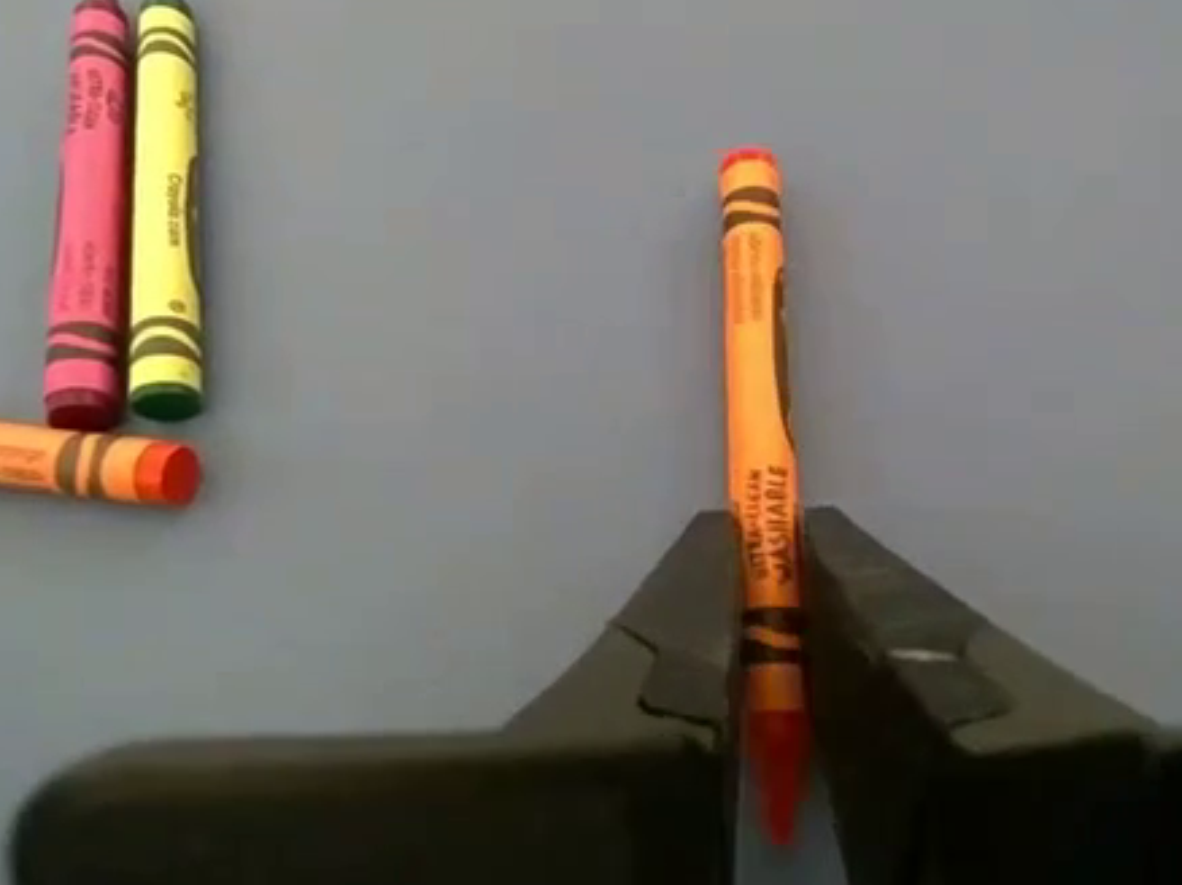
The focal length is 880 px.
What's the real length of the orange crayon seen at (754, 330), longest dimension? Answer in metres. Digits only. 0.09
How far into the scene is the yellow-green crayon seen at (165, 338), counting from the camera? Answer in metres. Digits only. 0.12
